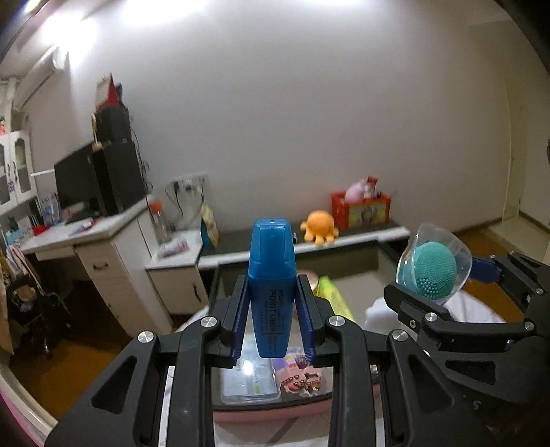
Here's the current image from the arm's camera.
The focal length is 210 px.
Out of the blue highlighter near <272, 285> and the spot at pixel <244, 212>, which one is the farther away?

spot at pixel <244, 212>

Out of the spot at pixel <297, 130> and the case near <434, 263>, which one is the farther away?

spot at pixel <297, 130>

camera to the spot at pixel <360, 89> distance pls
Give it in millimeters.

1023

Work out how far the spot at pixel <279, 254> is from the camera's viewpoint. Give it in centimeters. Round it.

10

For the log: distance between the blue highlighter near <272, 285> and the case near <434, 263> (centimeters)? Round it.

10

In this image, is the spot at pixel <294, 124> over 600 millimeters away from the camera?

yes

